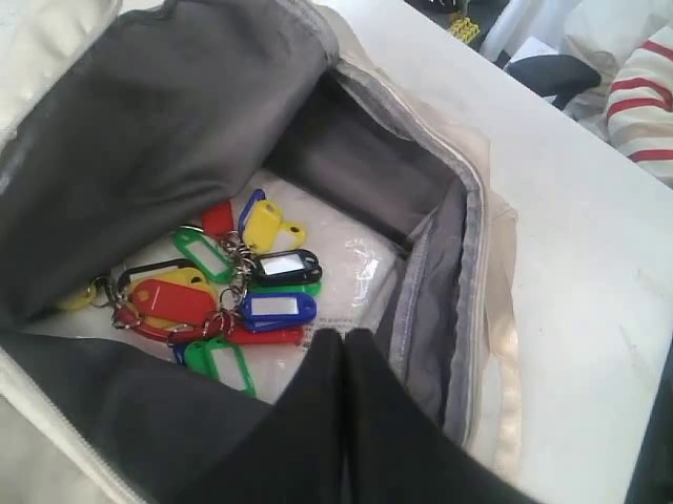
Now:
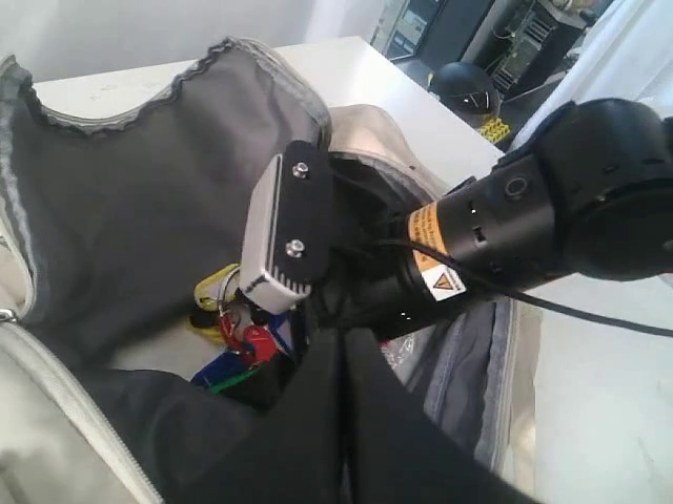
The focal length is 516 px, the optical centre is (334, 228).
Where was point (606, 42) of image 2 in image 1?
out of view
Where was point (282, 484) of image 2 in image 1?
on the gripper
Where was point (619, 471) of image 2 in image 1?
[602, 362]
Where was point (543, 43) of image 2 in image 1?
out of view
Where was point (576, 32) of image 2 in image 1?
out of view
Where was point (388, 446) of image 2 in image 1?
on the gripper
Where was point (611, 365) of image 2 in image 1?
[590, 259]
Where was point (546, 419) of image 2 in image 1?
[526, 319]
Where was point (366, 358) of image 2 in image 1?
on the gripper
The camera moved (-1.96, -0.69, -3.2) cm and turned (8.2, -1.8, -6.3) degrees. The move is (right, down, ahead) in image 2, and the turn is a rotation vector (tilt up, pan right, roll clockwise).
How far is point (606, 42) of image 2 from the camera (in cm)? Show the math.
In image 1: out of view, so can't triangulate
Estimated depth ≈ 185.6 cm
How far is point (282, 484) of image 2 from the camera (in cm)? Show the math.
In image 1: it moves with the camera, so can't triangulate
Estimated depth ≈ 6.3 cm
